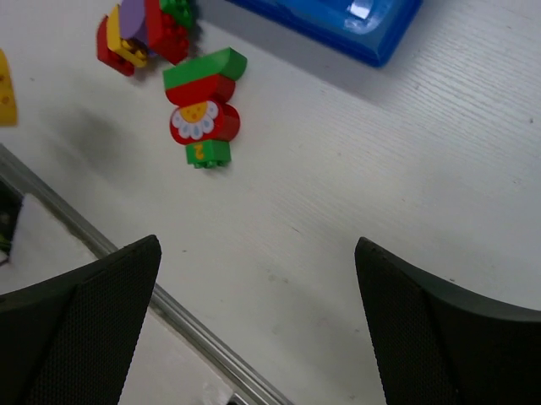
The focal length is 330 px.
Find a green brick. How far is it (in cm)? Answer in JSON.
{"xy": [226, 62], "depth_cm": 29.5}
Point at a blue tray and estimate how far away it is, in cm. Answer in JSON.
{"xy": [363, 29], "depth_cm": 20.6}
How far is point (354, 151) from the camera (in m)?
0.28
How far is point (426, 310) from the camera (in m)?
0.08
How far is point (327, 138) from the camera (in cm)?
29.3
